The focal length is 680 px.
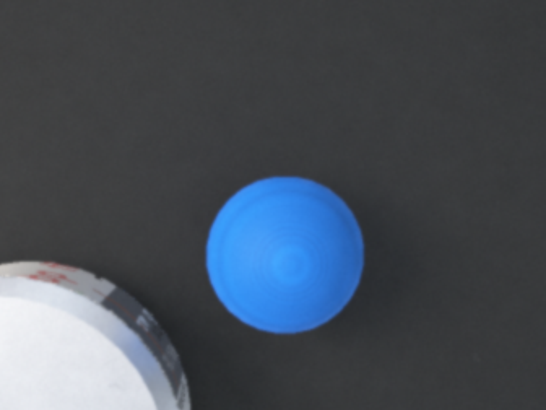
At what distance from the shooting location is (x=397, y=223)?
0.623ft

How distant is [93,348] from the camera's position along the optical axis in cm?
15.1

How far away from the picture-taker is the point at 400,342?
19.2 cm

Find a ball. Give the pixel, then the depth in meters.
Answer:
(285, 254), 0.149 meters

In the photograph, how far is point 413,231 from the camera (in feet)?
0.624

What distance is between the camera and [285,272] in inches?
5.89

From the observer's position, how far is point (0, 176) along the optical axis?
18.2 centimetres

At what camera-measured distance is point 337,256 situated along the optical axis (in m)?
0.153

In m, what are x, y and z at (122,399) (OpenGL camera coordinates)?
(-0.035, -0.045, -0.152)

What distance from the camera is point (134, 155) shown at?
184 millimetres
